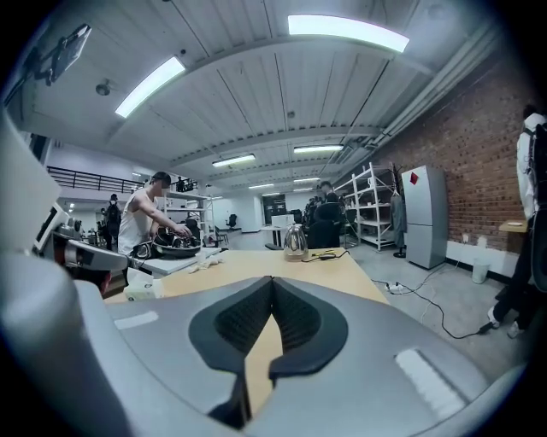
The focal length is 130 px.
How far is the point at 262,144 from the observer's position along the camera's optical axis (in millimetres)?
3069

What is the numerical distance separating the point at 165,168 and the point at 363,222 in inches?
226.64

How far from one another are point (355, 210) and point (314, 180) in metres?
2.123

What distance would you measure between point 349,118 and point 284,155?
7.155ft

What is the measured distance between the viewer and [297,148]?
2777 millimetres

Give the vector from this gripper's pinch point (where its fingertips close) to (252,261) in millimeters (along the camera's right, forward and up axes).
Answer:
(-129, 693, -254)

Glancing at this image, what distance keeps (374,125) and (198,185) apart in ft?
18.866

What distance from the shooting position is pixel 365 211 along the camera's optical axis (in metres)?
3.656

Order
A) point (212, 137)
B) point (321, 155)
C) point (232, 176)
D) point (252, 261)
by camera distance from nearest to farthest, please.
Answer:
point (252, 261) → point (212, 137) → point (321, 155) → point (232, 176)

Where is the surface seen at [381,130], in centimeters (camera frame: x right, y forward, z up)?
(239.7, 205.7, 187.3)

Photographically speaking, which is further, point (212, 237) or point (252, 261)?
point (212, 237)

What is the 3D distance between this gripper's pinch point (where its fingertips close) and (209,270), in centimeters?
73.8

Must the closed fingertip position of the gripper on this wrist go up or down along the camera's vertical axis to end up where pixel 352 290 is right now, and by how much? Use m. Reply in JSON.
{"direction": "down", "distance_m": 0.214}

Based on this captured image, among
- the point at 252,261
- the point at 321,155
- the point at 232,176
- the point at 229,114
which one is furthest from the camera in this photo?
the point at 232,176

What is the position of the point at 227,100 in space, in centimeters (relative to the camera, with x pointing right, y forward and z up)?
(-71.5, 156.0, 178.1)

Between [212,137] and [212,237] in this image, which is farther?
[212,237]

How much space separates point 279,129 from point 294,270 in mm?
2846

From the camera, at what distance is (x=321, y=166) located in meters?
4.390

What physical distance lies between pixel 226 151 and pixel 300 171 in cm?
292.3

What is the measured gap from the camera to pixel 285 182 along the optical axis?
4808 mm

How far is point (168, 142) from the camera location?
220.4cm

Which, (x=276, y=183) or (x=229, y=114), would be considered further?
(x=276, y=183)

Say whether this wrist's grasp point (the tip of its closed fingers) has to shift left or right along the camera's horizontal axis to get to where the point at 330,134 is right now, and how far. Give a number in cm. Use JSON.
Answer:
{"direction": "right", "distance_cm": 123.4}

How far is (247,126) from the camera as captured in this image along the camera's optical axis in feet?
7.592

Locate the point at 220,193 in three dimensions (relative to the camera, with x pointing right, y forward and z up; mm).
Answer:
(-2290, 5246, 897)

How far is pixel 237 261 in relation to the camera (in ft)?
2.677

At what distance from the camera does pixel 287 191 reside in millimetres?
5143
